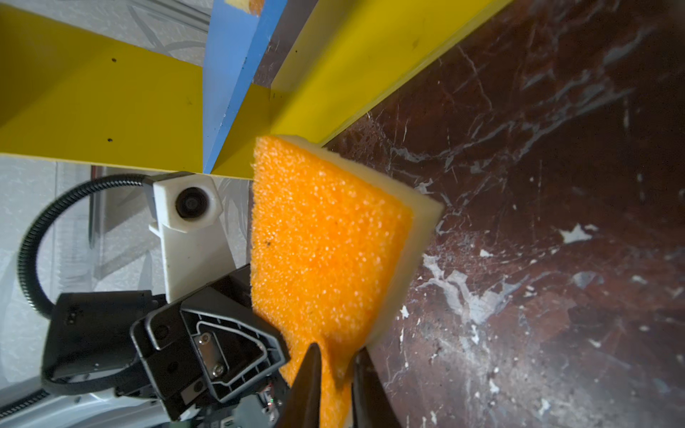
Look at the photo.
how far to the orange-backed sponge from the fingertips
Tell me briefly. About 53 millimeters straight-line.
